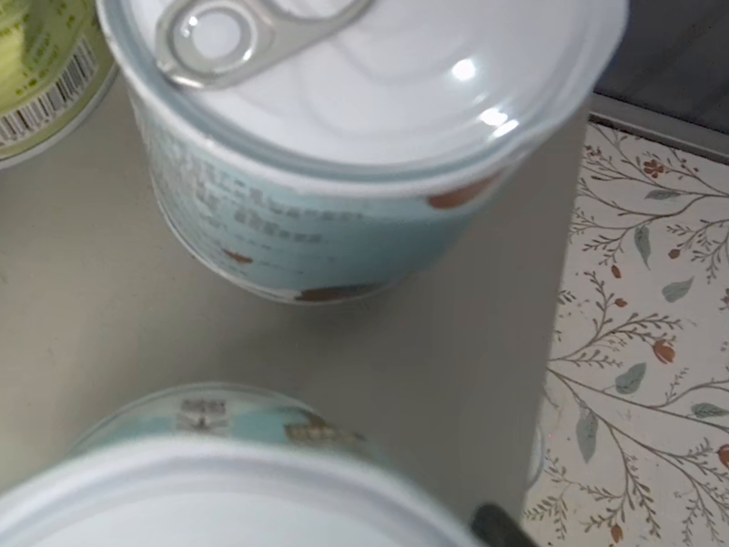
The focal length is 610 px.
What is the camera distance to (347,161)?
0.078m

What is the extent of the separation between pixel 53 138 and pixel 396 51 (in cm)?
8.8

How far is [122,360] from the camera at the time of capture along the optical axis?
0.121 m

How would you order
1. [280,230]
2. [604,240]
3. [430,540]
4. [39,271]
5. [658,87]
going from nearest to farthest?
[430,540] → [280,230] → [39,271] → [604,240] → [658,87]

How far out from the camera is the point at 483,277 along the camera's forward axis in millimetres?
142

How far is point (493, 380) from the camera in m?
0.137

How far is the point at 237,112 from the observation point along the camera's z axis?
76mm

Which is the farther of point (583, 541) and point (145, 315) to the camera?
point (583, 541)

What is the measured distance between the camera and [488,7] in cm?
8.6

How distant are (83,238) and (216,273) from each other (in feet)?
0.100

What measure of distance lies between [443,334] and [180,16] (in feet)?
0.276

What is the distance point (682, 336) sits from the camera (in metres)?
0.550

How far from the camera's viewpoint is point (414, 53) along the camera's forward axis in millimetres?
82

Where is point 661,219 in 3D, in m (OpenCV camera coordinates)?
(0.234, -0.047, 0.575)

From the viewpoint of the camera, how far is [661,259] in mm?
566

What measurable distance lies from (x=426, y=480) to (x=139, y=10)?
9.6 cm

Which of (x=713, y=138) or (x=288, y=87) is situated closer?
(x=288, y=87)

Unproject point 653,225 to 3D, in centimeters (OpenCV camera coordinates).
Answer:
(22.8, -4.2, 57.3)

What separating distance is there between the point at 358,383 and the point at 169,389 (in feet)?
0.125

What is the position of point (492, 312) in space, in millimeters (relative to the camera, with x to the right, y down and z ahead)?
(25, 7, 141)

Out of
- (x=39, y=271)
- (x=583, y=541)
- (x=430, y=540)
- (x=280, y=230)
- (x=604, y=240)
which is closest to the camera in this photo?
(x=430, y=540)

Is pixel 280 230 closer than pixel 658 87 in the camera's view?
Yes

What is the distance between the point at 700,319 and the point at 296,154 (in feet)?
1.796
